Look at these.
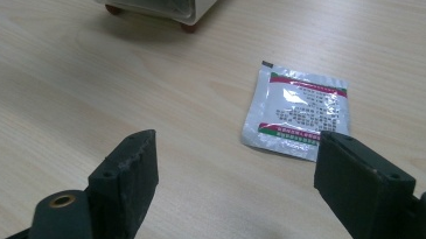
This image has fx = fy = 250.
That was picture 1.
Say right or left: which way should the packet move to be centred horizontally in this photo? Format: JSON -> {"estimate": "left"}
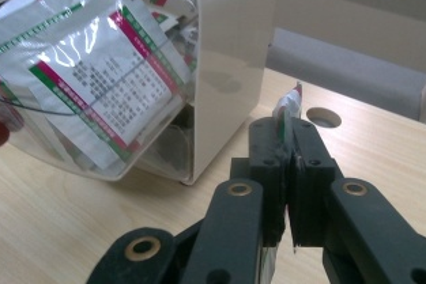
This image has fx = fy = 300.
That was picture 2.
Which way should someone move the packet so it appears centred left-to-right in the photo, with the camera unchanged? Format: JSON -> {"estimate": "right"}
